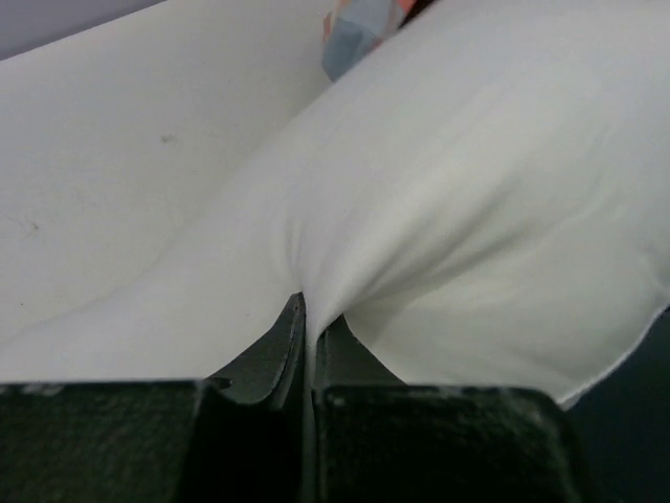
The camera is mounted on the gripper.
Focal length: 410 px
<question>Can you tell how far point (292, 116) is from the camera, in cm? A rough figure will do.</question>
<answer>60 cm</answer>
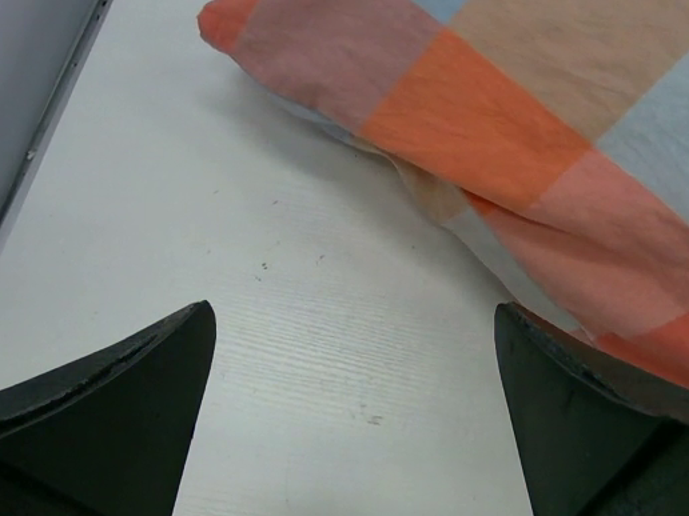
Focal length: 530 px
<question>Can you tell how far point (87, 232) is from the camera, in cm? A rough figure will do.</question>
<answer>40 cm</answer>
